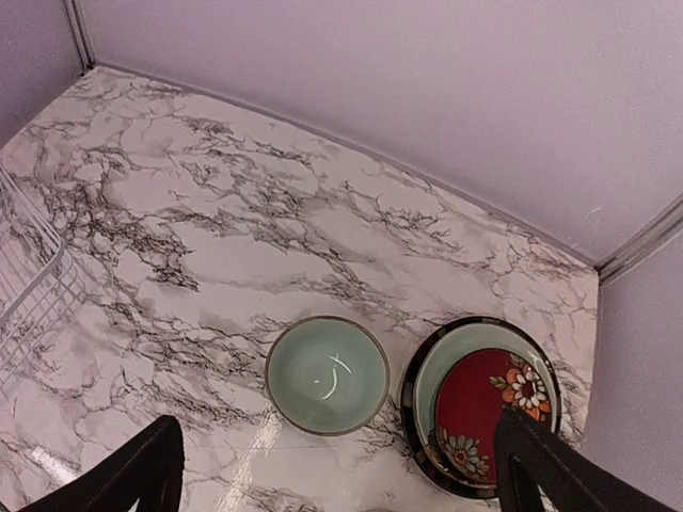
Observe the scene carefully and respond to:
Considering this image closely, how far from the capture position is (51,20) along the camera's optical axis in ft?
1.689

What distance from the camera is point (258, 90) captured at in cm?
58.6

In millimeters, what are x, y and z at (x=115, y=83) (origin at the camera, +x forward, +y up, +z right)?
(608, 347, -444)

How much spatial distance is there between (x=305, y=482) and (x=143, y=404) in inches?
7.68

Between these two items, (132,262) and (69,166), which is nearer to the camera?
(132,262)

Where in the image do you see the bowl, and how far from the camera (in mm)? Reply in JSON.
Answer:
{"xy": [326, 373], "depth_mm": 373}

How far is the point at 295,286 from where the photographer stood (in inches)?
17.55

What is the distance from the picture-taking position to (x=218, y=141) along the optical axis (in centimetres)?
55.2

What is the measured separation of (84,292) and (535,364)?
57.9 centimetres

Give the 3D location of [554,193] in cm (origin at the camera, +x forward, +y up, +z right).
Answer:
(50.1, 9.4, 34.8)

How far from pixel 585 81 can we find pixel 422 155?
281 mm

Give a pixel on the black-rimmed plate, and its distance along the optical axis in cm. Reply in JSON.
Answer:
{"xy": [409, 411], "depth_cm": 36.1}

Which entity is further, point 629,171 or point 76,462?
point 629,171

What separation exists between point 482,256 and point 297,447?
36.2 cm

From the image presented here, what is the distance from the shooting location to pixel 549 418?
360 mm

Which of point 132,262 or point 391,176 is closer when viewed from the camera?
point 132,262

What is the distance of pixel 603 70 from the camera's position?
1.069 feet

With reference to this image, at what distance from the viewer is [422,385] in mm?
376

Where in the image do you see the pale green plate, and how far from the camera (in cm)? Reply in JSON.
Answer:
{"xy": [448, 357], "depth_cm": 39.4}

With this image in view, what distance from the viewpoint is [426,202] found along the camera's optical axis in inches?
21.44
